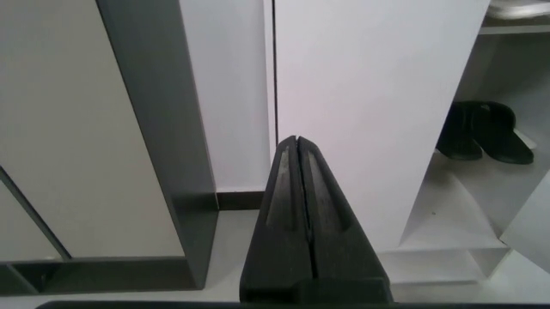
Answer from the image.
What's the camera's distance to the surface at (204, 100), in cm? 62.3 cm
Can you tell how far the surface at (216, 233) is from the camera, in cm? 75.0 cm
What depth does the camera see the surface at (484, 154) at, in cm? 58.0 cm
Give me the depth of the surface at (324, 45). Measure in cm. 31.1 cm
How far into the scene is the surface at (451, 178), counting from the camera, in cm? 66.8 cm
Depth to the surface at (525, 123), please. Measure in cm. 48.2 cm
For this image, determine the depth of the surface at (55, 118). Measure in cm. 36.3 cm
